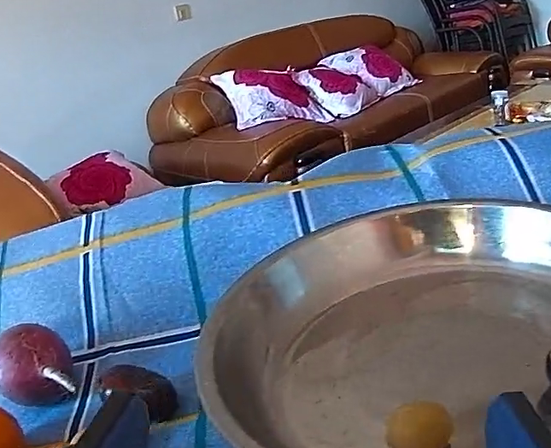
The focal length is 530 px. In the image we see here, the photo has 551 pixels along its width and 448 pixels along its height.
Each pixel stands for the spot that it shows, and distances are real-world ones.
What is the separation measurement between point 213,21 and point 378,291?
9.446ft

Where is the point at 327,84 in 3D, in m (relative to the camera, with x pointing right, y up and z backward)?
(0.258, 0.714, -2.605)

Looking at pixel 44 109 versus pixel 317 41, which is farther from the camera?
pixel 317 41

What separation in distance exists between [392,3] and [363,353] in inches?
160.46

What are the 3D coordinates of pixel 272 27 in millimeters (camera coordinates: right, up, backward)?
(-35, 1234, -3147)

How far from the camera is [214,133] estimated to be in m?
2.41

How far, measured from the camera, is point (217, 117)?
2498mm

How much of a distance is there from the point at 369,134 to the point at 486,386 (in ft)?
7.27

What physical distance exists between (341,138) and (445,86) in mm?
1001

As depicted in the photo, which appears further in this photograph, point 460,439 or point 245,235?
point 245,235

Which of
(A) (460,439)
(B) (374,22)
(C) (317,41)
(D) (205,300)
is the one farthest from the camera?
(B) (374,22)

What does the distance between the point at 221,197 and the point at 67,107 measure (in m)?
2.36

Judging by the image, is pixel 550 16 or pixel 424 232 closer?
pixel 424 232

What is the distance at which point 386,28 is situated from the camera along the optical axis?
11.258ft

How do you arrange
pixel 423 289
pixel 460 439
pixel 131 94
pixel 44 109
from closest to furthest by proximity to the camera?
pixel 460 439, pixel 423 289, pixel 44 109, pixel 131 94

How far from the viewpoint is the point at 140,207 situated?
0.38m

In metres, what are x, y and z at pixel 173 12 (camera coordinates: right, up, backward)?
(-0.575, 1.175, -2.720)

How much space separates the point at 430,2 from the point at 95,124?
2.76 meters

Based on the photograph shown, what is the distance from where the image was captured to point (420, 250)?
323 mm

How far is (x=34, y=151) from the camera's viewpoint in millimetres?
2346

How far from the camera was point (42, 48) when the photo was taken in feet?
7.53

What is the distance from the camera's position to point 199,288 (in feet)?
1.11

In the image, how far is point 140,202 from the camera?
1.260 feet
